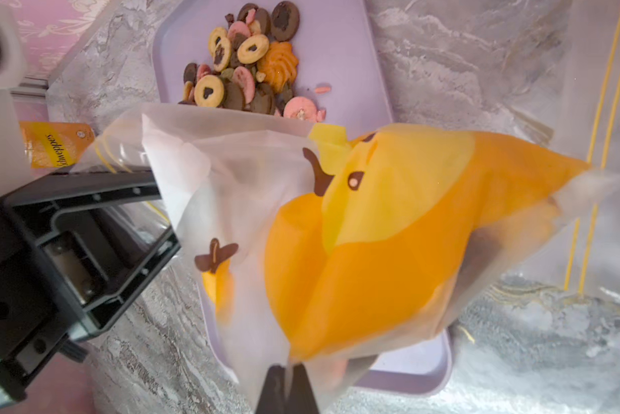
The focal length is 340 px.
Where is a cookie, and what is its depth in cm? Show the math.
Pixel: (246, 55)
Opposite edges: (238, 60), (267, 37)
Size in the image = sqrt((267 - 238)**2 + (60 - 37)**2) = 37 px
True size ~ 3.1 cm
Depth = focal length * true size / size in the image = 340 * 3.1 / 37 = 28.5 cm
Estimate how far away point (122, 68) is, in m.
0.50
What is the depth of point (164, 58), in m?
0.42
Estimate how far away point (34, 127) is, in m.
0.50
